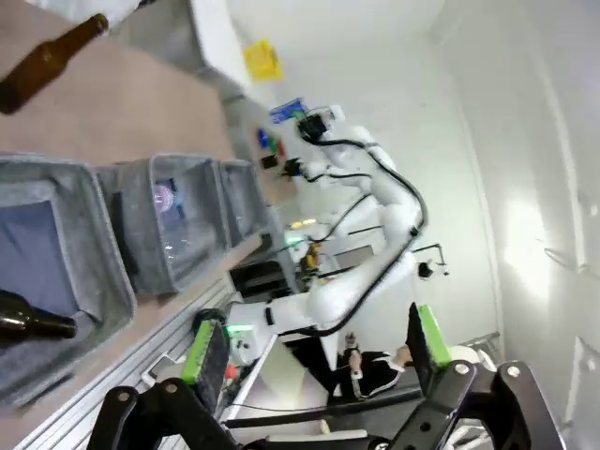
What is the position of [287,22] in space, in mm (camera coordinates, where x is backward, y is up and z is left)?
(-2459, 1718, 106)

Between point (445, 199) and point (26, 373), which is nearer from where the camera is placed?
point (26, 373)

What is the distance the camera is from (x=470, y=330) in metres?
3.70

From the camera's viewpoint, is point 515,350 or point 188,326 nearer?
point 188,326

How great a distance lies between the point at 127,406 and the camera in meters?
0.08

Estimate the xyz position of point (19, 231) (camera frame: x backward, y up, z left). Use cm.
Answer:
(-31.3, -0.1, 34.2)

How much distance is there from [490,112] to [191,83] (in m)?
2.60

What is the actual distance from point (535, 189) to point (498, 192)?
0.78 metres

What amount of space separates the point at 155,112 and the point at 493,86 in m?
2.62

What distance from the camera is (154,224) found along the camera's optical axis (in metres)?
0.47

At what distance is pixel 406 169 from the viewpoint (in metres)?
3.49

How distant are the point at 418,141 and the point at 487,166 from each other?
2.557 ft

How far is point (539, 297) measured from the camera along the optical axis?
2486 millimetres

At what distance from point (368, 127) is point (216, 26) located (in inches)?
94.57

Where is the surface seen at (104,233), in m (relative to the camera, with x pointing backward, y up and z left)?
(-0.398, -0.005, 0.258)

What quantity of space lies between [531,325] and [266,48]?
11.220 ft

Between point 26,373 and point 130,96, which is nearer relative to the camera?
point 26,373

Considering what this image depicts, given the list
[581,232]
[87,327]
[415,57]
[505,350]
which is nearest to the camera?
[87,327]

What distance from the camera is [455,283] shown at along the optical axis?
142.78 inches

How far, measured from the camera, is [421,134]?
336.5cm

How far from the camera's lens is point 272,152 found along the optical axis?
8.010 feet

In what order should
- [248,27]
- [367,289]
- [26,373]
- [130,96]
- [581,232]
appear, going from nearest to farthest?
1. [26,373]
2. [130,96]
3. [367,289]
4. [581,232]
5. [248,27]

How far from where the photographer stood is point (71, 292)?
0.38 metres
